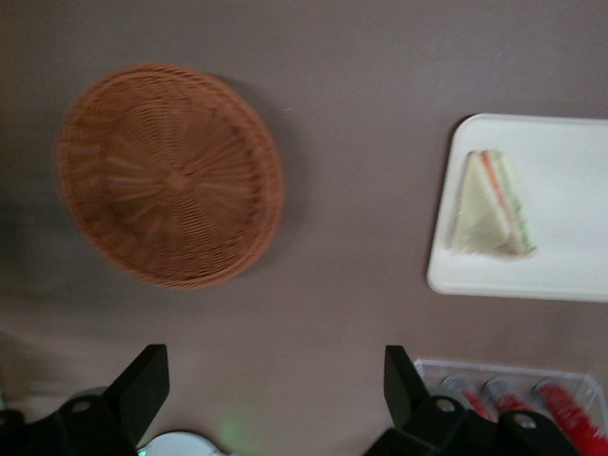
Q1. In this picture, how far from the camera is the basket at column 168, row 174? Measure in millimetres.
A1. 507

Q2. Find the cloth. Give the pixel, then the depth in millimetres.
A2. Not found.

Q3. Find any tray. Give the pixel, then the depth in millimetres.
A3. column 570, row 199, 516 millimetres

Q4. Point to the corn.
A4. Not in view.

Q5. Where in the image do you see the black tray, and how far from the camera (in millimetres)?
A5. Can't see any black tray.

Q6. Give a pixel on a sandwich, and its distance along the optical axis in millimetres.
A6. column 491, row 206, 520 millimetres

